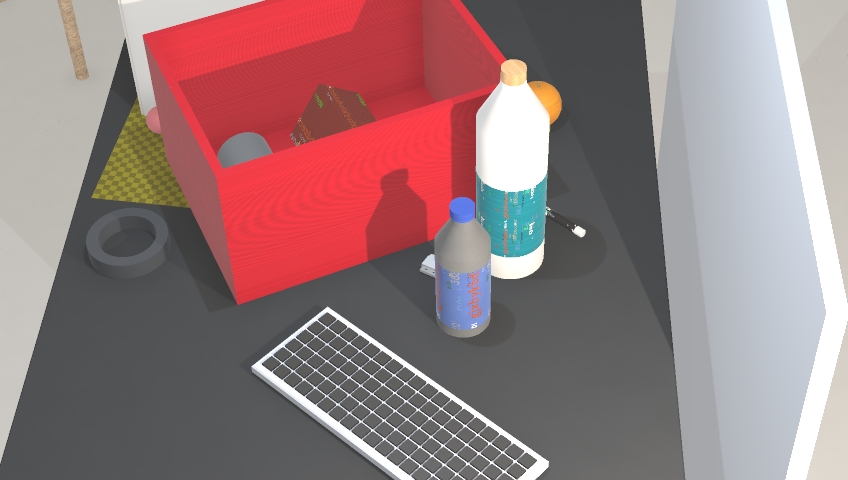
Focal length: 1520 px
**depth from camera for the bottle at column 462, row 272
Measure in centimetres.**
179 cm

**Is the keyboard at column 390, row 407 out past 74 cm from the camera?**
yes

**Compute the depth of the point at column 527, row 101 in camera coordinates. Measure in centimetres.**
177 cm

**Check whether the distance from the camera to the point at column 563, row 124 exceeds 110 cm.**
yes

